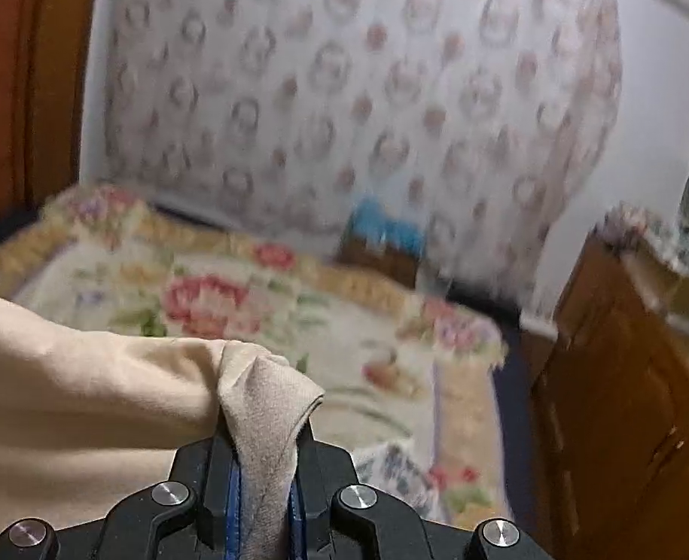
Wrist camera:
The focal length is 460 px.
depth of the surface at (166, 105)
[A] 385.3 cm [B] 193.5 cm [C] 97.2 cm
[B] 193.5 cm
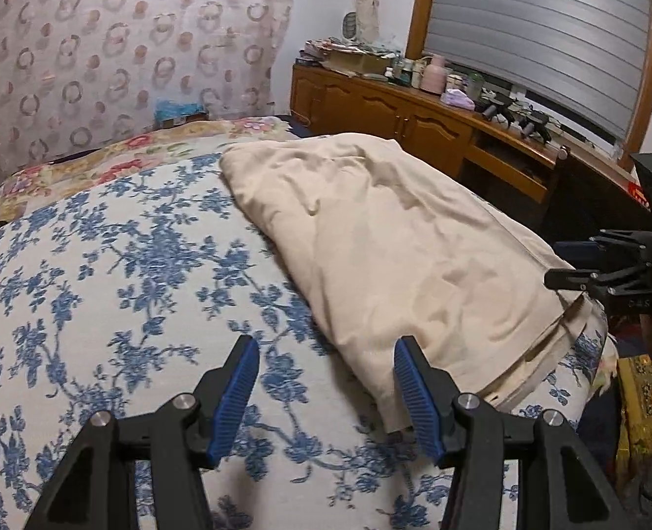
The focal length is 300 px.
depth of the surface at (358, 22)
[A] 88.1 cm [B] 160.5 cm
[B] 160.5 cm
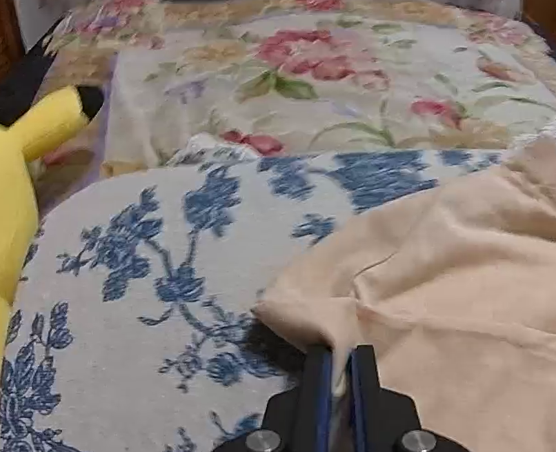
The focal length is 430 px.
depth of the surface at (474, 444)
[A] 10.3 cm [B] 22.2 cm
[A] 10.3 cm
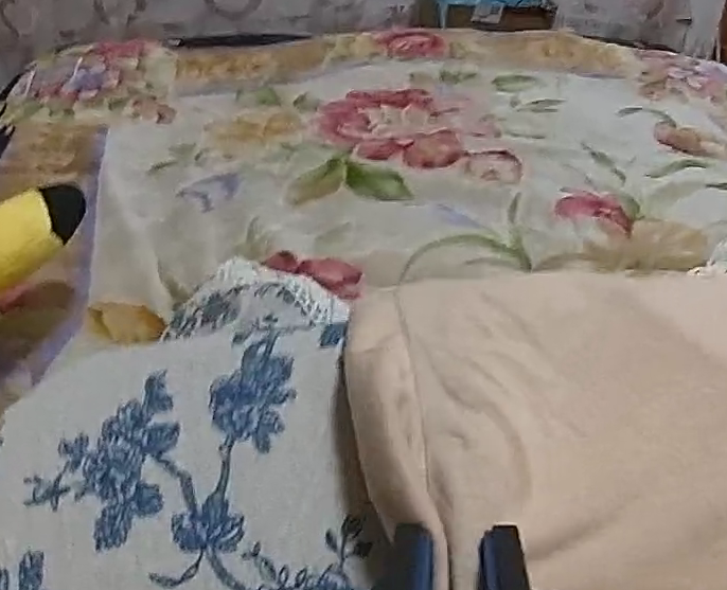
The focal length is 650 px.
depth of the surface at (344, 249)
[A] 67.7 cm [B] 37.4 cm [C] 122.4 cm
[A] 67.7 cm
